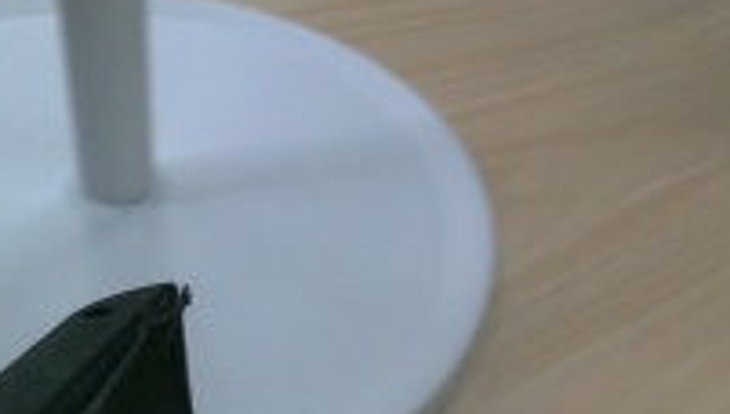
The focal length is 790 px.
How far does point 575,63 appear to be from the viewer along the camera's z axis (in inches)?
13.02

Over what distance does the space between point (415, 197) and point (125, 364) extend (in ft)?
0.521

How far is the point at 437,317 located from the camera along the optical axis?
0.200 m

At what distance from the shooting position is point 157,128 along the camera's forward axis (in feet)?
0.787

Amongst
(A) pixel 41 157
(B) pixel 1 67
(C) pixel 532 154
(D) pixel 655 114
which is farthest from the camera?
(D) pixel 655 114

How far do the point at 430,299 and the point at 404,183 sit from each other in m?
0.046

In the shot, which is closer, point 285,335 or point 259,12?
point 285,335

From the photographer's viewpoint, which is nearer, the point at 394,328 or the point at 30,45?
the point at 394,328

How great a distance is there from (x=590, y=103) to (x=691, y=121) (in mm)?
43

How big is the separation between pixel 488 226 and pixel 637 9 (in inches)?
8.16

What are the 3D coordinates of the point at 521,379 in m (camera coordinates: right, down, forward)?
(0.041, 0.045, 0.202)

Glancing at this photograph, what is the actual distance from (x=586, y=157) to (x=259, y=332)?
0.483 ft

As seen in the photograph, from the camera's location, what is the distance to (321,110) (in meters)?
0.258

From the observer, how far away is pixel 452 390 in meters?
0.196

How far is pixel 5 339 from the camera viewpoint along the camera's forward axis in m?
0.179

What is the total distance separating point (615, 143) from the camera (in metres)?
0.291

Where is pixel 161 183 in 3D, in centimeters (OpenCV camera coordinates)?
(-5.5, -0.6, 22.3)

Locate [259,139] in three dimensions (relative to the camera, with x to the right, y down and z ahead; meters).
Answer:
(-0.031, -0.020, 0.243)

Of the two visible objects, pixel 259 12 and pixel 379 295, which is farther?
pixel 259 12

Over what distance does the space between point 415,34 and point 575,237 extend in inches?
4.82

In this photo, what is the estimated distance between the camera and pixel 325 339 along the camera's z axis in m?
0.190

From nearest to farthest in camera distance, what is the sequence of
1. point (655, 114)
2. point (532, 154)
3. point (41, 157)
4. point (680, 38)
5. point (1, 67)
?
1. point (41, 157)
2. point (1, 67)
3. point (532, 154)
4. point (655, 114)
5. point (680, 38)

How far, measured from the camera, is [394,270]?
8.28 inches
